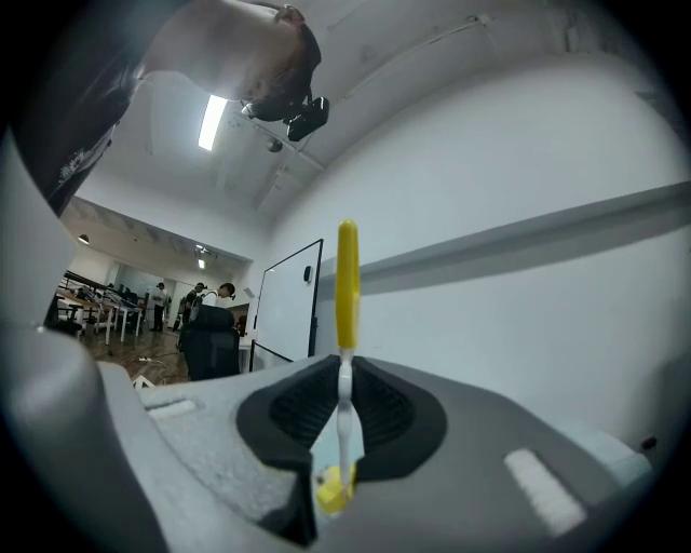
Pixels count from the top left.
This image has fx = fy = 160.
(1) How far would I have to move to get from the surface at (469, 340) to the stem @ (344, 427) in a straight line?
1) 20 cm 2) 86 cm 3) 178 cm 4) 41 cm
Solution: 2) 86 cm
(2) How far would I have to move to get from the surface at (296, 158) to the surface at (305, 415) in a straight line?
1) 473 cm 2) 264 cm
Solution: 2) 264 cm
(3) How far would I have to move to get from the surface at (383, 354) to the surface at (227, 246) in a straight line?
1) 308 cm 2) 661 cm
Solution: 1) 308 cm
(4) How far would I have to move to get from the surface at (328, 194) to the surface at (351, 131) in a straight line?
1) 126 cm 2) 60 cm 3) 87 cm
Solution: 3) 87 cm
(5) the depth at the stem @ (344, 427)?
1) 12 cm 2) 9 cm 3) 17 cm
Solution: 2) 9 cm
(6) How far is the surface at (227, 246) from where the picture was taken?
1) 121 cm 2) 256 cm
Solution: 2) 256 cm
